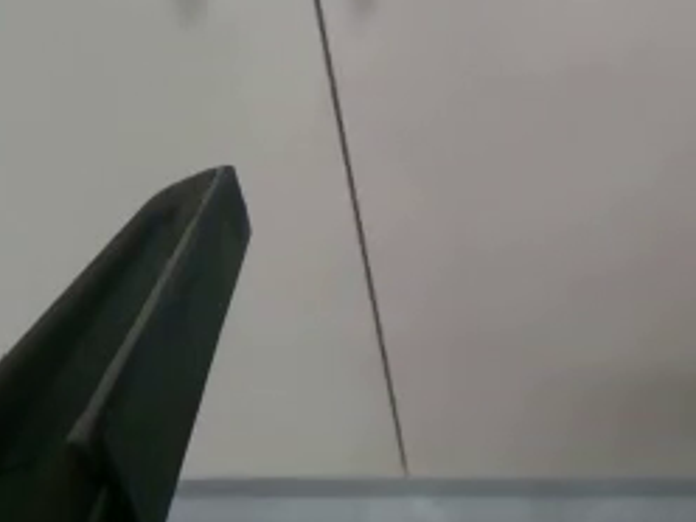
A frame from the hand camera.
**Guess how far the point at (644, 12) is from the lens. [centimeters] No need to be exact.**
39 centimeters.

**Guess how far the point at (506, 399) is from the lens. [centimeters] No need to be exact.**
64 centimeters.

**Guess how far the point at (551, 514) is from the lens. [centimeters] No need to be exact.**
81 centimeters.

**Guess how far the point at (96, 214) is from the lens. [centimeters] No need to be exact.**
54 centimeters.

